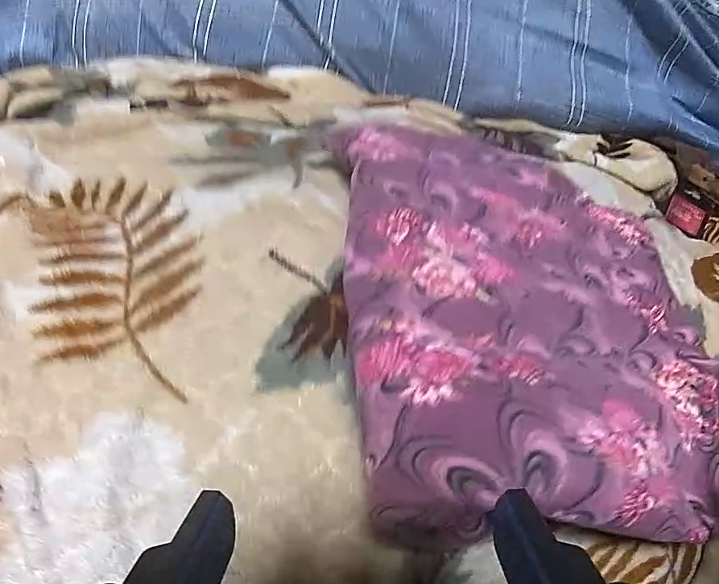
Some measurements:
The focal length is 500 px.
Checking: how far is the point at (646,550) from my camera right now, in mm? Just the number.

213

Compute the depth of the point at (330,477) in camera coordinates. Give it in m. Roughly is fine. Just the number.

0.20

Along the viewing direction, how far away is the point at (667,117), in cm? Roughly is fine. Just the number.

57

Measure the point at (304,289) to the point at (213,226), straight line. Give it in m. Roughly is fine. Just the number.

0.07

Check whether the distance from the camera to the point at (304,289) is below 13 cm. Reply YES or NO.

NO.

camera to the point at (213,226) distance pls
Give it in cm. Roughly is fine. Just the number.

29

